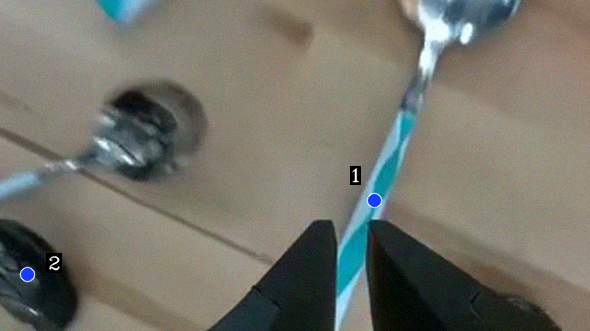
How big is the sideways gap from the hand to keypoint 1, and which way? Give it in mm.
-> Right by 12 millimeters
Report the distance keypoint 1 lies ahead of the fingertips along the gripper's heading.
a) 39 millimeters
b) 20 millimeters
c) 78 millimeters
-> c
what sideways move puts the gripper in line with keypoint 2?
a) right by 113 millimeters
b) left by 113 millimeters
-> b
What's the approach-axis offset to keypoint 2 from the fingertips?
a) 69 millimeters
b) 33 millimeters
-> a
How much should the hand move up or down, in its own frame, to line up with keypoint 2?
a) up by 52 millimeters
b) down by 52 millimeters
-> b
